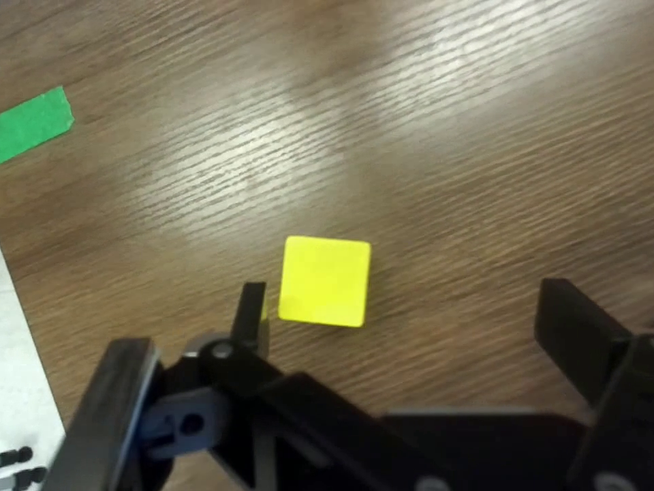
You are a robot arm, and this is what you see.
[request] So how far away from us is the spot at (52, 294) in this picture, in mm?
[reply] I'd say 248 mm.
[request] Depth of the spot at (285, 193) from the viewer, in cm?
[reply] Estimated at 24.2 cm.
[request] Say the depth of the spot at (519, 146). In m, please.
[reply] 0.237 m from the camera.
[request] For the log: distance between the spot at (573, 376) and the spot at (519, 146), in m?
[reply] Around 0.129 m.
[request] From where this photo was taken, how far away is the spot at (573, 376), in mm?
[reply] It's about 141 mm away.
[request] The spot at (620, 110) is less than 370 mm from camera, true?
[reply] yes
